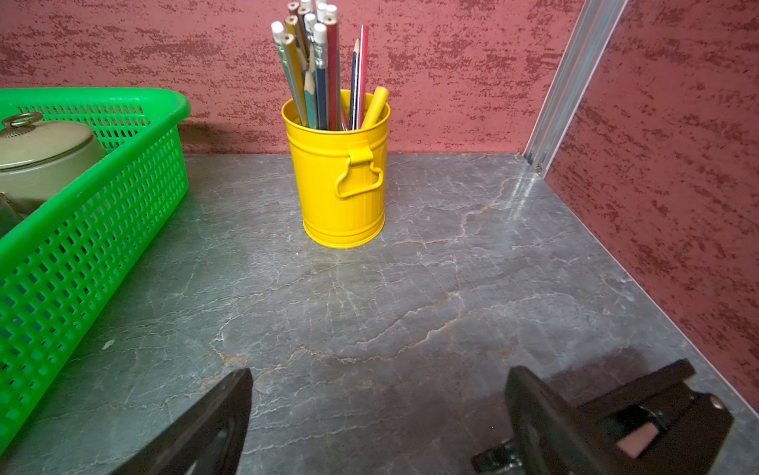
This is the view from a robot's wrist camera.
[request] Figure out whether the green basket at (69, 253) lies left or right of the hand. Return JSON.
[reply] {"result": "left"}
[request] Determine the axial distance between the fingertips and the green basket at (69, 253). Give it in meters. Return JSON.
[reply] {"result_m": 0.09}
